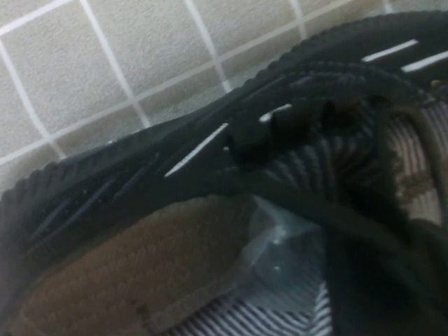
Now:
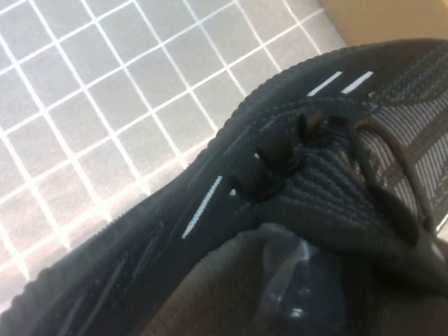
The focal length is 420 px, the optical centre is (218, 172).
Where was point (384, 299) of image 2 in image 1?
on the gripper
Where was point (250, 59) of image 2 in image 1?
out of view
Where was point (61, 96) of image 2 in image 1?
out of view
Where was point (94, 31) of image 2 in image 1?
out of view
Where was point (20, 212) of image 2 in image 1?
out of view
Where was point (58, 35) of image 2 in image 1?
out of view
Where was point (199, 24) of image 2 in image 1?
out of view
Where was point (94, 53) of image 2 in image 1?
out of view
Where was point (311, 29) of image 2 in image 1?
out of view
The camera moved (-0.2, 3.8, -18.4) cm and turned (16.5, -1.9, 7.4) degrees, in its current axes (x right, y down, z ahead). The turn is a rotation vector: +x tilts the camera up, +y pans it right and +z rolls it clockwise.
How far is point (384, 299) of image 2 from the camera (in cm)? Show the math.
Match in image 1: it moves with the camera, so can't triangulate
Depth by eye ≈ 8.3 cm
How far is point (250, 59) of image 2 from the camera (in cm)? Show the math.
Match in image 1: out of view, so can't triangulate
Depth by eye ≈ 38.4 cm
